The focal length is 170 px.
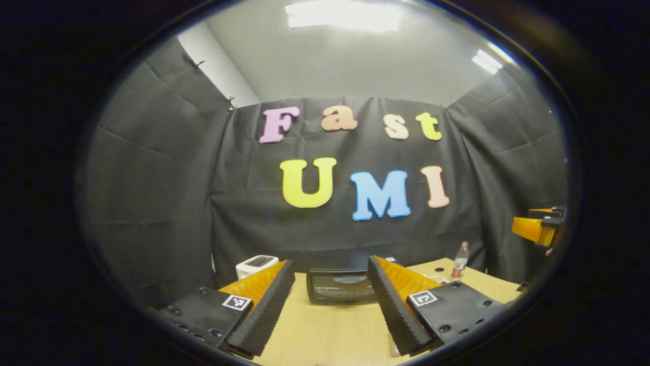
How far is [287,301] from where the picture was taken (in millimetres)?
525

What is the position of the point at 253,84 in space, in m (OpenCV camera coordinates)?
(-1.356, -2.185, 2.307)

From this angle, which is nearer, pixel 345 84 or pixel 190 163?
pixel 190 163

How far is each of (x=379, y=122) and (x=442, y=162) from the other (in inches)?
24.19

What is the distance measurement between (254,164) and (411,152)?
3.718ft

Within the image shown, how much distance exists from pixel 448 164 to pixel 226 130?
184.6 centimetres

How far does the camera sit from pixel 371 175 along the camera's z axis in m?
1.008

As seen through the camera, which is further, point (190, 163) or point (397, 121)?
point (397, 121)

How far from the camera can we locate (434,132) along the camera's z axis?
1.096m

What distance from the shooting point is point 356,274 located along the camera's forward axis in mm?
490

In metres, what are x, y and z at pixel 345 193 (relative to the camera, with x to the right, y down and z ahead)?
(0.126, 0.056, 0.980)

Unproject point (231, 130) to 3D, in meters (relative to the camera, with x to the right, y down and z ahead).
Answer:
(-0.797, -0.533, 1.156)

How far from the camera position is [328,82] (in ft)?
7.477

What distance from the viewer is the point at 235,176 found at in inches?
39.95

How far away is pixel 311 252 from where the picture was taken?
89.2cm

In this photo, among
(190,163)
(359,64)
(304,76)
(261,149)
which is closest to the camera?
(190,163)

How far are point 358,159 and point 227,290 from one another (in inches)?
41.35

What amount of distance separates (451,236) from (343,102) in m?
1.465

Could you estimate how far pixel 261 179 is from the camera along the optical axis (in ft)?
3.352

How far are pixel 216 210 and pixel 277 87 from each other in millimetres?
2731

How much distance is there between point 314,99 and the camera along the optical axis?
127.7 centimetres

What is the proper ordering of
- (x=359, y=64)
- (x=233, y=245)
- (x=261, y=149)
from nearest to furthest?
(x=233, y=245), (x=261, y=149), (x=359, y=64)

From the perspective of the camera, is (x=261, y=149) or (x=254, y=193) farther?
(x=261, y=149)
